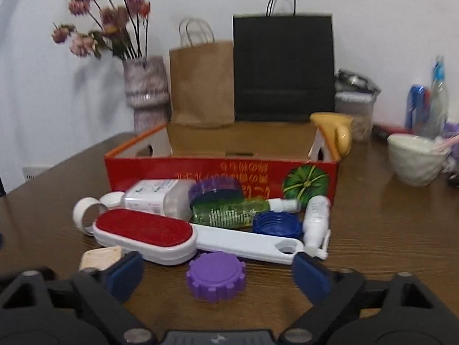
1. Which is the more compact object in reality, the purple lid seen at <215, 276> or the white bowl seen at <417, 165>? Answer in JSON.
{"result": "purple lid"}
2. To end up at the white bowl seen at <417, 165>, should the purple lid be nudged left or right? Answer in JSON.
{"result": "right"}
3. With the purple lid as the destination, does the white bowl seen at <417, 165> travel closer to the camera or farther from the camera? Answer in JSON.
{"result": "closer"}
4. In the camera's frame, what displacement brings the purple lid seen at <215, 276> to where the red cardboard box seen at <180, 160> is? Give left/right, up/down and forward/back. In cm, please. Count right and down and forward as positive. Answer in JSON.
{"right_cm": -4.8, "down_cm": -11.4, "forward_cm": 12.9}
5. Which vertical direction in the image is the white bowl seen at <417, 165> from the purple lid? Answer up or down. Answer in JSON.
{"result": "up"}
